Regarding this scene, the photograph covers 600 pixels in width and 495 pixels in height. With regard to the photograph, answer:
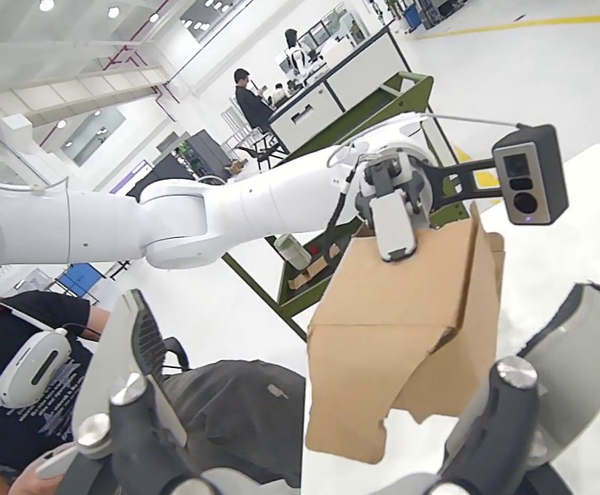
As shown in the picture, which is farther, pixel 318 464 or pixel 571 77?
pixel 571 77

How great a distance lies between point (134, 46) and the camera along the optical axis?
16.462 feet

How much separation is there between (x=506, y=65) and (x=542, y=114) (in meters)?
0.78

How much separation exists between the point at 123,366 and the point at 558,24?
2875mm

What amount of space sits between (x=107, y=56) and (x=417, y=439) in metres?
6.07

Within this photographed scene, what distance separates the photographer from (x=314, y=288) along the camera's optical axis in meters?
1.02

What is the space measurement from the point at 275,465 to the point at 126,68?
577.2cm

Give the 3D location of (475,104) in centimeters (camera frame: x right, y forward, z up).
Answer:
(102.1, 196.3, 84.8)

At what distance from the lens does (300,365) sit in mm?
1495

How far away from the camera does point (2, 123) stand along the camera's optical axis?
3920mm

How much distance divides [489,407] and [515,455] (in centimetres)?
1.0

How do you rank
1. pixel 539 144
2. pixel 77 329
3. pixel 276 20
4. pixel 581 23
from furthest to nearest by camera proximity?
pixel 276 20
pixel 581 23
pixel 77 329
pixel 539 144

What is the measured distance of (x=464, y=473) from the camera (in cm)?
5.7

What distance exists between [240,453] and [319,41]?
4709 millimetres

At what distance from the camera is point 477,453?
5.9cm

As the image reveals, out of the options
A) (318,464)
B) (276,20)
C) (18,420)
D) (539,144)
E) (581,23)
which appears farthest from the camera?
(276,20)

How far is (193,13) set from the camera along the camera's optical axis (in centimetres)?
487.8

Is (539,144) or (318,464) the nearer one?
(539,144)

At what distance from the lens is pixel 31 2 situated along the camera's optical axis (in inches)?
148.44

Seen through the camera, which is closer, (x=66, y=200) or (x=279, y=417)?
(x=66, y=200)

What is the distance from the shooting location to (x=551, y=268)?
385 mm

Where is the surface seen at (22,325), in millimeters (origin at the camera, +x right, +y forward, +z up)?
(-559, 729, -155)

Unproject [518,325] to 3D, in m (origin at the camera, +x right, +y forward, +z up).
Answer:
(0.247, 0.366, -0.088)
